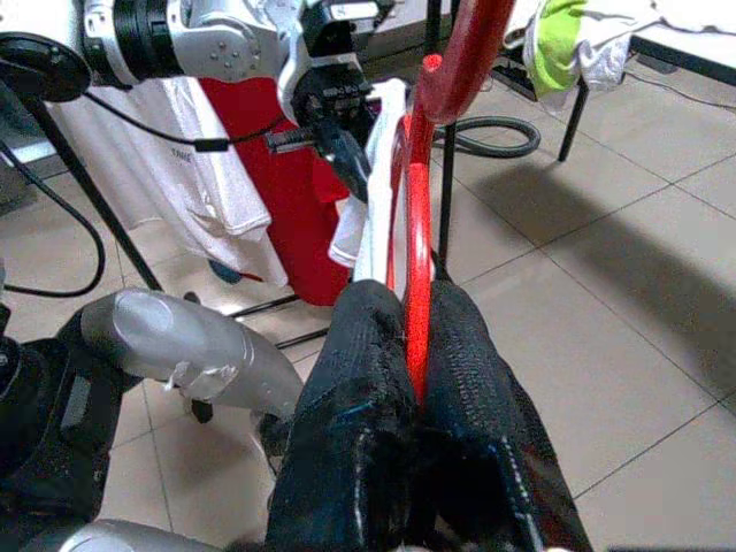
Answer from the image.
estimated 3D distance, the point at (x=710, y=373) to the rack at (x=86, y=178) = 130.8 cm.
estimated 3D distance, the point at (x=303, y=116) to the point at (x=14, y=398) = 30.5 cm.
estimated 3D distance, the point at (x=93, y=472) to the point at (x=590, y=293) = 112.0 cm.
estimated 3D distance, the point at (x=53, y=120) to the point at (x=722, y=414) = 137.1 cm.
